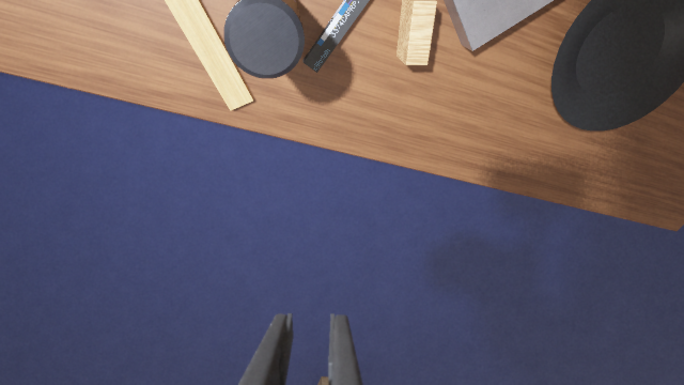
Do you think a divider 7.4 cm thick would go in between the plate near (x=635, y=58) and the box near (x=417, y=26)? yes
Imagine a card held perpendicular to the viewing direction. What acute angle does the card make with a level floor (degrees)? 34
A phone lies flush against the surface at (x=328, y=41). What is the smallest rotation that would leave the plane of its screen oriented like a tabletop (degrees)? 0
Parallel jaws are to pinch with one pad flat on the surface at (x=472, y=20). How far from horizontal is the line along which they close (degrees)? 90
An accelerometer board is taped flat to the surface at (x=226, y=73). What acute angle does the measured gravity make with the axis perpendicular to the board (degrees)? 0
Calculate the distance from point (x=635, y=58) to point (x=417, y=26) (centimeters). 27.9
